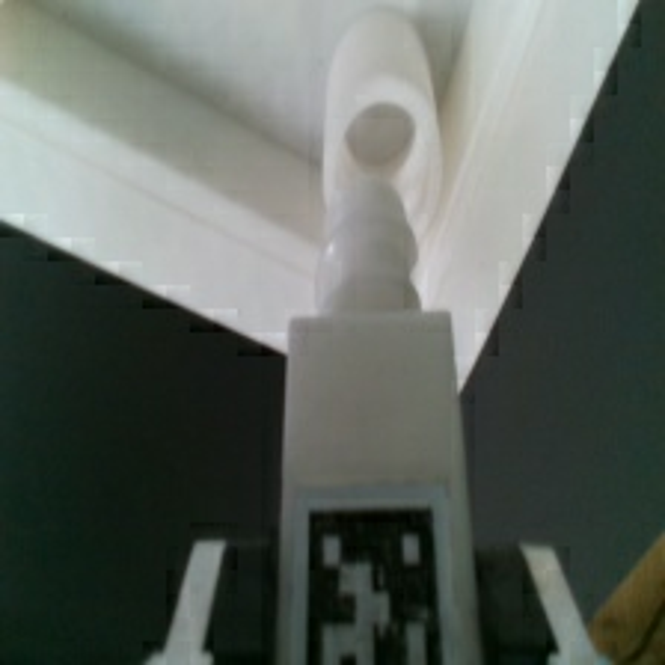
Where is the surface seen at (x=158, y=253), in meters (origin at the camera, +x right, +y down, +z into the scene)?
(-0.053, -0.012, 0.139)

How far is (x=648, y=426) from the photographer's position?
20.2cm

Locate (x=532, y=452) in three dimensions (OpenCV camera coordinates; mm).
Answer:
(87, 32, 210)

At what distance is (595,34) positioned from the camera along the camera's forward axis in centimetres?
11.1

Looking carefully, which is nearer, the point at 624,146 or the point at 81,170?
the point at 81,170

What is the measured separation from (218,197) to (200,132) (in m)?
0.016

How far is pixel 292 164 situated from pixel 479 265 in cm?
6.0

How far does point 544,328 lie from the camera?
183 mm

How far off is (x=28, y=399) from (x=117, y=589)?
0.282ft

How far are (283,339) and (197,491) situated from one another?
98 mm

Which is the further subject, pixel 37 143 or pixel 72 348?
pixel 72 348

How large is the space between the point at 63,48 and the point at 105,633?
216 millimetres

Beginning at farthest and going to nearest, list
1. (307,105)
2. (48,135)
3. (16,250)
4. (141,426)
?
(141,426) → (16,250) → (307,105) → (48,135)

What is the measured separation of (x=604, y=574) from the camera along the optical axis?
244 mm

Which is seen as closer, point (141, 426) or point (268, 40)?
point (268, 40)

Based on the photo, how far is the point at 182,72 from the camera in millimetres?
143

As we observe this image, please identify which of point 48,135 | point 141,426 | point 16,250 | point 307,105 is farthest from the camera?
point 141,426

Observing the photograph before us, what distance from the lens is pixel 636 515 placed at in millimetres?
225

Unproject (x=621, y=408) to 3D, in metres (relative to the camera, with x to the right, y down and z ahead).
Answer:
(0.120, 0.019, 0.198)

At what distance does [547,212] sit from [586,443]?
0.077 meters

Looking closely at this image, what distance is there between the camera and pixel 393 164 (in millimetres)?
140

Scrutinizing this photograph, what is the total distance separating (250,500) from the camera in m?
0.227

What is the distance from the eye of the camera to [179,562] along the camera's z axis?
0.814 feet
